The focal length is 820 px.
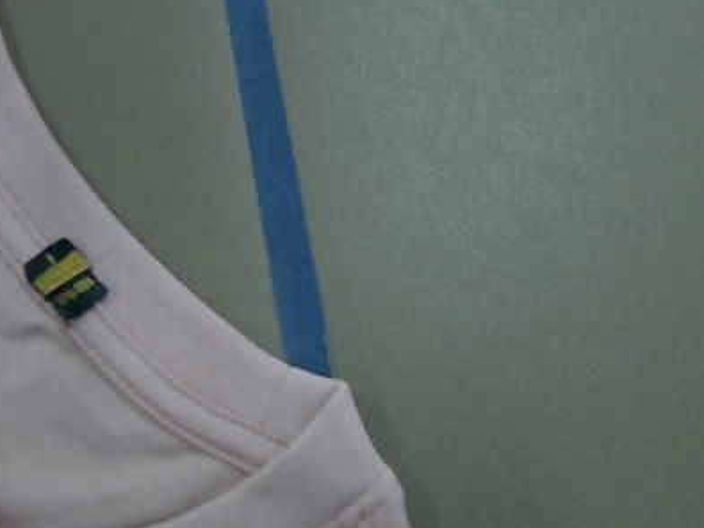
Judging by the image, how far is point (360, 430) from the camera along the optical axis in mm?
164

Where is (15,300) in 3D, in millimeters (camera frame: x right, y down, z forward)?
(-73, 8, 174)

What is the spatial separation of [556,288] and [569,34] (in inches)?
2.59

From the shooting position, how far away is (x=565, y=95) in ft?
0.66

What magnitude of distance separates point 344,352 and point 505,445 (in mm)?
38

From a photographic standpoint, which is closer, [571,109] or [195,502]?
[195,502]

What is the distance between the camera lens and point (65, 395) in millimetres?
167

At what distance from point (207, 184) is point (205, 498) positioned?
2.75 inches

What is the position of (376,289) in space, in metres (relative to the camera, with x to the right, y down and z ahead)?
(0.005, 0.006, 0.180)

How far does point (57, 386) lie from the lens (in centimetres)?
16.8

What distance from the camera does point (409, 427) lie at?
0.17 metres

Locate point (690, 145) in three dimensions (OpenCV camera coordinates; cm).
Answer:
(7.8, -2.7, 19.6)

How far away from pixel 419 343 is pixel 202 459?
52 millimetres

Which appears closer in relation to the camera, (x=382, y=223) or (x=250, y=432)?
(x=250, y=432)

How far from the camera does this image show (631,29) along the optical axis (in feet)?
0.68

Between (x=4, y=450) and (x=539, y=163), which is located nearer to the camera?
(x=4, y=450)

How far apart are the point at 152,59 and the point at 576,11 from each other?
0.343 ft

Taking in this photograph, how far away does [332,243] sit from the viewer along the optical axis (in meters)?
0.18

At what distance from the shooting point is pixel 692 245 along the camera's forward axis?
18.7cm

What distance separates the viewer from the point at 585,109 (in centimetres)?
19.8

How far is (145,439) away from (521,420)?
77 mm
